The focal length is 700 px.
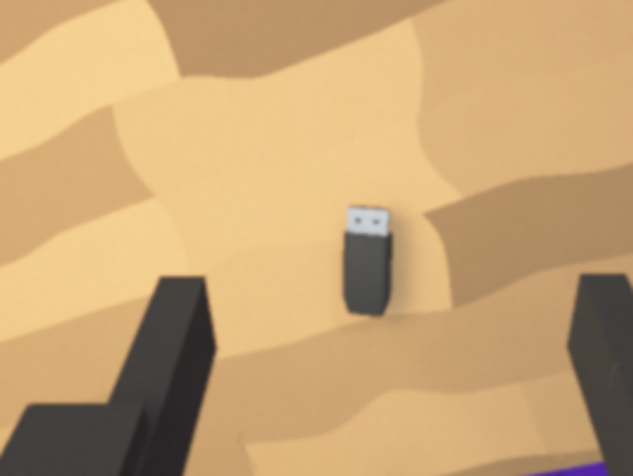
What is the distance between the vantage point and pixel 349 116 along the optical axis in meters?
0.233

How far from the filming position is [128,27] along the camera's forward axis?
24.6cm

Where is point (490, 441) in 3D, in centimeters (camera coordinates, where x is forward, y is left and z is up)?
(25.5, -6.4, -7.4)

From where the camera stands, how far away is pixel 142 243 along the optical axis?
0.271 m

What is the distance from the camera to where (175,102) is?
25.0 centimetres

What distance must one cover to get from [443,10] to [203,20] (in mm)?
82

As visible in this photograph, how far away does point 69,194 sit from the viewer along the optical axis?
27.3cm

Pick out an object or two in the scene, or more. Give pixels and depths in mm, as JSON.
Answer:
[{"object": "plug", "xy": [368, 260], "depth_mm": 238}]

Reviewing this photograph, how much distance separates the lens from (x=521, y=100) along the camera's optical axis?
21.6 centimetres

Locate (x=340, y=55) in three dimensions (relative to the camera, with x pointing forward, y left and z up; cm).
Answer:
(22.8, -0.8, 6.1)

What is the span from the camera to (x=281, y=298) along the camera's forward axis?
0.261 metres

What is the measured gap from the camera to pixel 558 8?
0.205 meters
